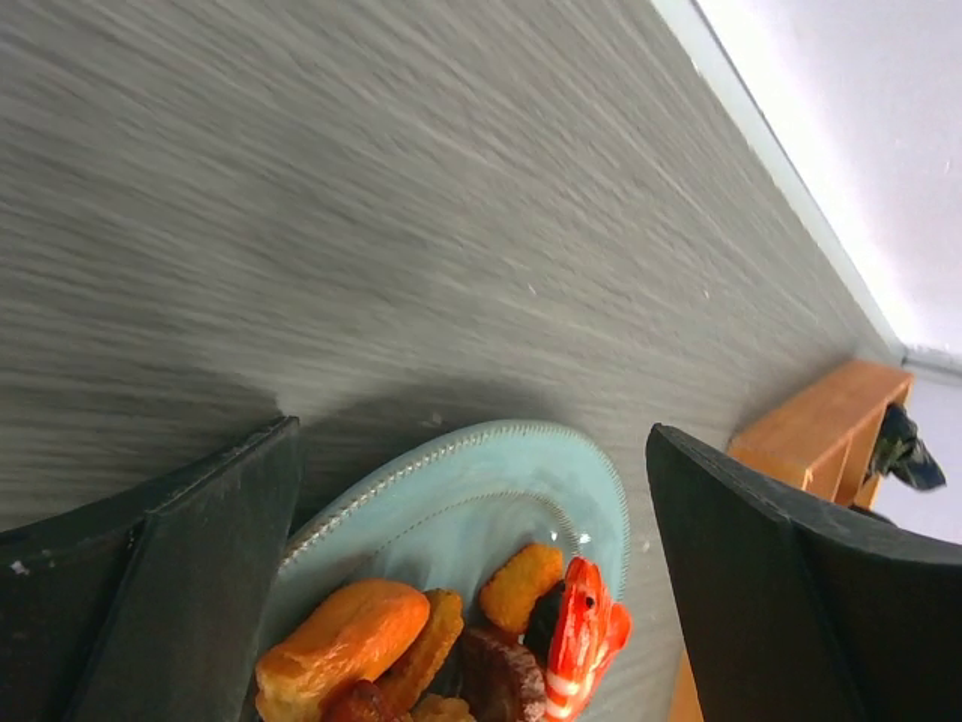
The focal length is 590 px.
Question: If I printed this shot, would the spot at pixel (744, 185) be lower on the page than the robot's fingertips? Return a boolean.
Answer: false

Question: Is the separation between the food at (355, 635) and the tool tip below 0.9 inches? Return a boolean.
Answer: false

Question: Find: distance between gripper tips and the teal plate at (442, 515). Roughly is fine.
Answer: approximately 4 centimetres

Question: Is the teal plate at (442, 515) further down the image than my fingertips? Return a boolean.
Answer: true

